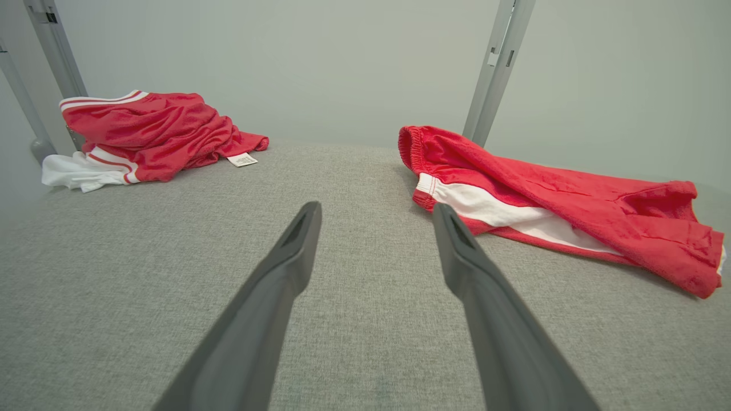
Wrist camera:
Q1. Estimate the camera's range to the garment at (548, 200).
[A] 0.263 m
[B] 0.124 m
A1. [A] 0.263 m

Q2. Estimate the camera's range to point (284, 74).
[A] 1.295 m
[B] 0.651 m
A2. [B] 0.651 m

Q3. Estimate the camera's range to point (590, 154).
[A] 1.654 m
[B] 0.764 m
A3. [B] 0.764 m

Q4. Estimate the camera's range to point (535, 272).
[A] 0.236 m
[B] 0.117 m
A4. [A] 0.236 m

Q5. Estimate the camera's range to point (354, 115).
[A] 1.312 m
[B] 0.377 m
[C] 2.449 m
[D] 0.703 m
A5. [D] 0.703 m

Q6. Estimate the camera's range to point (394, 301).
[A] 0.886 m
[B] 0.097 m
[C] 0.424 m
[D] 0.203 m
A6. [D] 0.203 m

